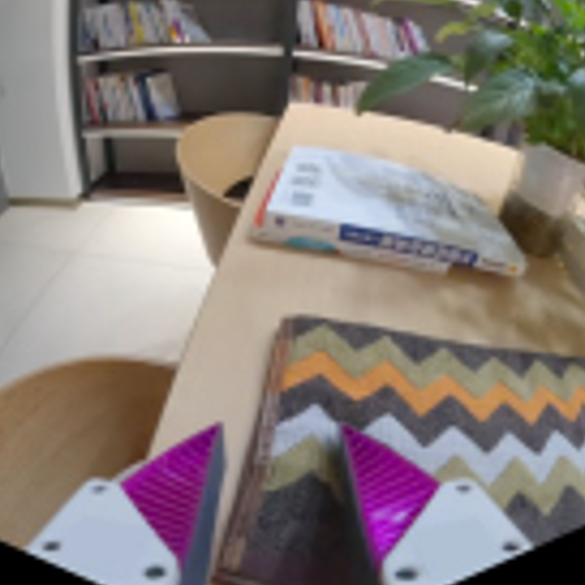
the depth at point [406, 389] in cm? 22
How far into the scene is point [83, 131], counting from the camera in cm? 160
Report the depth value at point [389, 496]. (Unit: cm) 10
